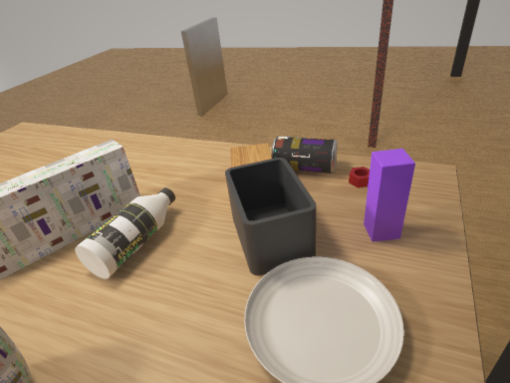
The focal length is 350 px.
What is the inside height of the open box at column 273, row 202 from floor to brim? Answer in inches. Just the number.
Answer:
3.5
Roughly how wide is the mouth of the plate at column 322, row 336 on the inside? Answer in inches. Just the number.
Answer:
7.1
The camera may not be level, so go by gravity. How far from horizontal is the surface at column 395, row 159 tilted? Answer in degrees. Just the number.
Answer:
0
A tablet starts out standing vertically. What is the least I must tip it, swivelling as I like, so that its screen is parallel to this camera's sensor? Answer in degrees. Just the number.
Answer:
35
